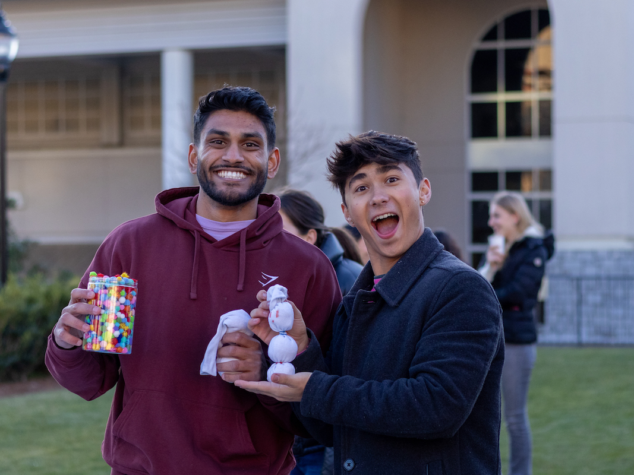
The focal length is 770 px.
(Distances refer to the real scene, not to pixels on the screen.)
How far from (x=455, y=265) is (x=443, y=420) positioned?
0.51 metres

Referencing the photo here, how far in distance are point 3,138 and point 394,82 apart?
12.7m

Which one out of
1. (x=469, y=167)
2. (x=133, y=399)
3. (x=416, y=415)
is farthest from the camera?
(x=469, y=167)

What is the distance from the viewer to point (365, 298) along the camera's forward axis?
262cm

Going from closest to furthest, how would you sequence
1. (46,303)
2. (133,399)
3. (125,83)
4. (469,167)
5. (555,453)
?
(133,399)
(555,453)
(46,303)
(469,167)
(125,83)

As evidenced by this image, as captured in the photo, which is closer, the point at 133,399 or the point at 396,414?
the point at 396,414

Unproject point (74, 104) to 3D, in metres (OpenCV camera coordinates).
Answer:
(-8.68, -4.75, 27.38)

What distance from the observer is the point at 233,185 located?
9.86ft

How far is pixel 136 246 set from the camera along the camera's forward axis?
2.99m

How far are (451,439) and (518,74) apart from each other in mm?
20927

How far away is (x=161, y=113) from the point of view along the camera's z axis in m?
26.8

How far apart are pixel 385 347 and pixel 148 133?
25.5 meters

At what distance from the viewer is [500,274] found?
6843 millimetres

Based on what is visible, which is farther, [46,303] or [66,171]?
[66,171]

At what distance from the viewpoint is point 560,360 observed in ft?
44.4

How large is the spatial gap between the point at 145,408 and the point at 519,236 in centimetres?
474

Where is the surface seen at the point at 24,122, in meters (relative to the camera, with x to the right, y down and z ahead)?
(-10.64, -4.20, 27.77)

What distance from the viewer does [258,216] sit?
125 inches

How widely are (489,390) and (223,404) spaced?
0.99m

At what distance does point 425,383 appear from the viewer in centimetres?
228

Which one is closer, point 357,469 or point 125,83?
point 357,469

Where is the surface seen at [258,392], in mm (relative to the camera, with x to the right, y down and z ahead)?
(-196, 522, 2579)

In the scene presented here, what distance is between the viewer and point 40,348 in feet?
37.0
